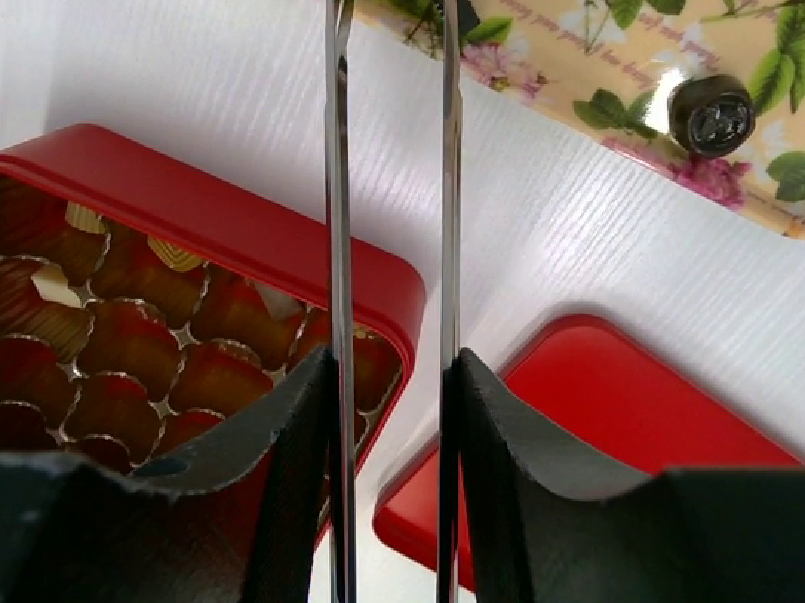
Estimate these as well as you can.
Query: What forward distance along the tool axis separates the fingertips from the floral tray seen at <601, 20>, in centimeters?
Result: 12.4 centimeters
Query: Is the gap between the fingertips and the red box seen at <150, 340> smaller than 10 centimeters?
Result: no
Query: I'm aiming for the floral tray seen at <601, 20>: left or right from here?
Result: right
